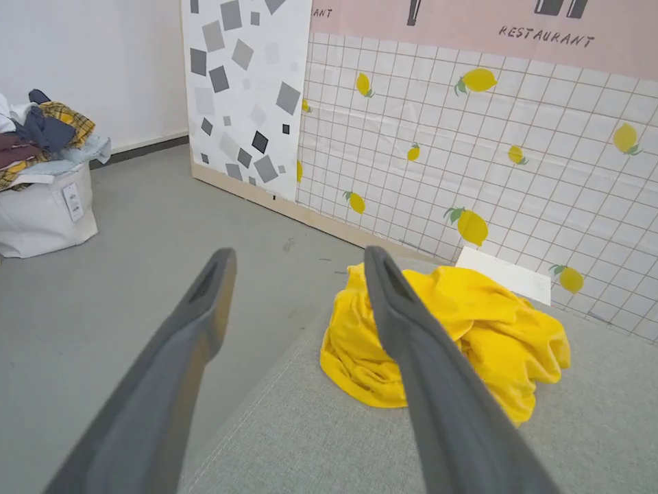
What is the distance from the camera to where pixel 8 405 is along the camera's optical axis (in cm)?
57.9

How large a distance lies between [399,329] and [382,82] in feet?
3.084

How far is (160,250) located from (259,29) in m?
0.759

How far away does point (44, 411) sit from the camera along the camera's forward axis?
23.15 inches

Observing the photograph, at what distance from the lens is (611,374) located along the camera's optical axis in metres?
0.375

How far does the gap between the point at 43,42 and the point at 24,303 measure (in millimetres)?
990

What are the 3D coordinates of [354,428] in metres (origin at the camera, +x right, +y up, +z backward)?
(0.022, -0.156, -0.295)

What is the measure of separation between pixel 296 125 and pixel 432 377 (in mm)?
1083

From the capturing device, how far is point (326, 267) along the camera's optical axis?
3.516 feet

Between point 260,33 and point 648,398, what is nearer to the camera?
point 648,398

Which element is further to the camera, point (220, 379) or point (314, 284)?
point (314, 284)

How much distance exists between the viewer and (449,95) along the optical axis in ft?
2.759

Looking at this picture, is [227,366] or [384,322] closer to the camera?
[384,322]

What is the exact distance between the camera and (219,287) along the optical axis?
9.1 cm

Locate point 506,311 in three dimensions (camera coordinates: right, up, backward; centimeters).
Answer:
(15.6, -5.7, -31.6)

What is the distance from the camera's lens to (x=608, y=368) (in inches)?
15.08

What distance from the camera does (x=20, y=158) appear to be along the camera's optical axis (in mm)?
746

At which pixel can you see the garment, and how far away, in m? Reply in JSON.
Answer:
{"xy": [466, 336], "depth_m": 0.308}
